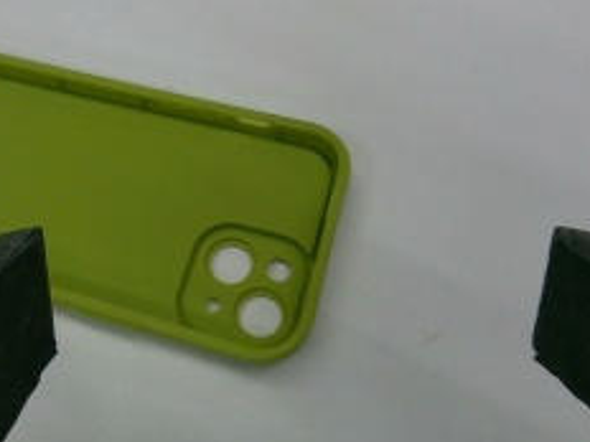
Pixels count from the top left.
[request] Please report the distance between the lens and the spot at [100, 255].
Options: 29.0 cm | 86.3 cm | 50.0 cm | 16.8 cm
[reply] 16.8 cm
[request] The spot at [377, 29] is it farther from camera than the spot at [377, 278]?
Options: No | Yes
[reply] Yes
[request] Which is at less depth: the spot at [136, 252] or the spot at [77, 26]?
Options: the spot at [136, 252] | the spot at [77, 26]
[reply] the spot at [136, 252]
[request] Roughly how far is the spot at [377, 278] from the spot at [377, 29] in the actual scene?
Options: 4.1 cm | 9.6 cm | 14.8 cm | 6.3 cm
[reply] 9.6 cm
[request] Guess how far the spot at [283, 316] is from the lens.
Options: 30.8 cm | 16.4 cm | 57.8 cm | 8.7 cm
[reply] 16.4 cm
